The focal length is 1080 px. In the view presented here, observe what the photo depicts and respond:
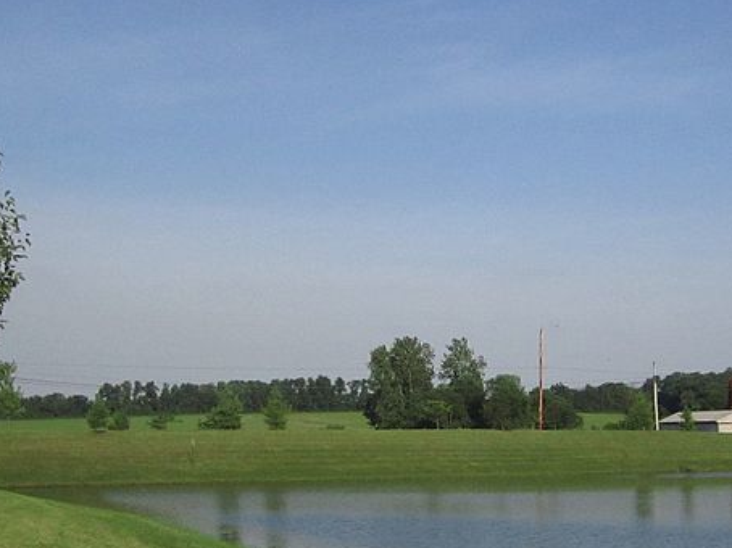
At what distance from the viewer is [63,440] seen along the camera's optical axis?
78427 mm

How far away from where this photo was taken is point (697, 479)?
7363cm

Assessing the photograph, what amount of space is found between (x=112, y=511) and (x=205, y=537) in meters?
7.03

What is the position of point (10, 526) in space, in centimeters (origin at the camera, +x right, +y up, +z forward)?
(-871, -628, 2729)

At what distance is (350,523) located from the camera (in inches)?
1798

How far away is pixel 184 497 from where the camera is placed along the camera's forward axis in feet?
199

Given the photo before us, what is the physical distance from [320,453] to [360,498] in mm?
20422

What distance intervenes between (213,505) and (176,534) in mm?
20927

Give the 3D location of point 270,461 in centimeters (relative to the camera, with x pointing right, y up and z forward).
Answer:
(-671, -1336, 7663)

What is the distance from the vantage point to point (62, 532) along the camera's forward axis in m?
28.1

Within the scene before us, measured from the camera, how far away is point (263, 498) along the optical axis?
5954 centimetres

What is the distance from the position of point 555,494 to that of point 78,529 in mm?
37772

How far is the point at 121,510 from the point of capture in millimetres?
48858

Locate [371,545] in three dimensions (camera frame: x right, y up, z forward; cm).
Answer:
(20, -958, 3754)

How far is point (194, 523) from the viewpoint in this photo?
45056mm

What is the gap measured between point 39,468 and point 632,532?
142 ft

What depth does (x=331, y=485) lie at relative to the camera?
68.5 m
